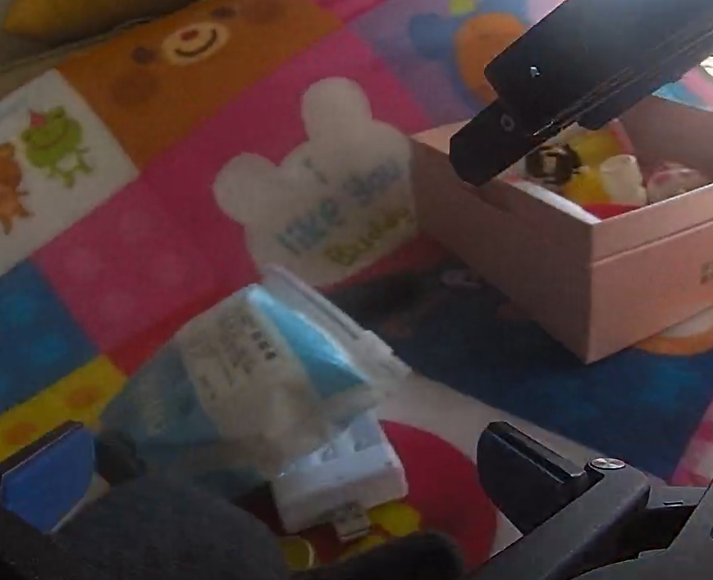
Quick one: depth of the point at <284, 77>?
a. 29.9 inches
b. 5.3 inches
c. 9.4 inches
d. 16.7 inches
d.
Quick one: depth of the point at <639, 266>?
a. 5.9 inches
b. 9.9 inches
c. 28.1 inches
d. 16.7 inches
b.
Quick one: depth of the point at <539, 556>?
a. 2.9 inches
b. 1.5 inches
a.
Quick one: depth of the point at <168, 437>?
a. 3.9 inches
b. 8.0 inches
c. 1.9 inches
b.
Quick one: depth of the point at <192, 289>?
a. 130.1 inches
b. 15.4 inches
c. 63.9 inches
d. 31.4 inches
b.
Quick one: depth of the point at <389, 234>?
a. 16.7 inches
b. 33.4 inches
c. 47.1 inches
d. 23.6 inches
a.
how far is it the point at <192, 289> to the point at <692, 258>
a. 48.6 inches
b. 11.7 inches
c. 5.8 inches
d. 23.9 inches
b.
